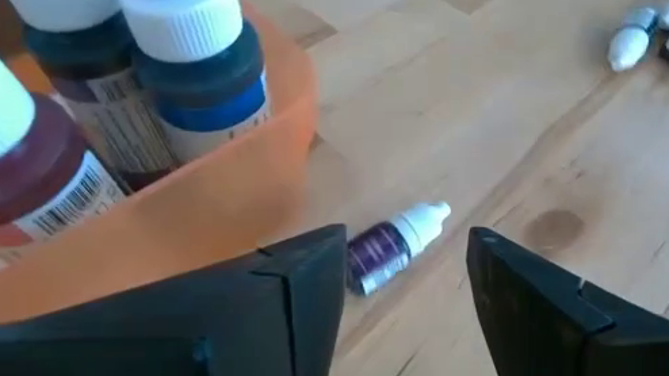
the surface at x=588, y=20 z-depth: 25 centimetres
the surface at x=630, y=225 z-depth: 17 centimetres
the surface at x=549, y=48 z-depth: 24 centimetres
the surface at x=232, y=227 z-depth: 15 centimetres
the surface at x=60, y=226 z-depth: 12 centimetres
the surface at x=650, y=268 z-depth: 16 centimetres
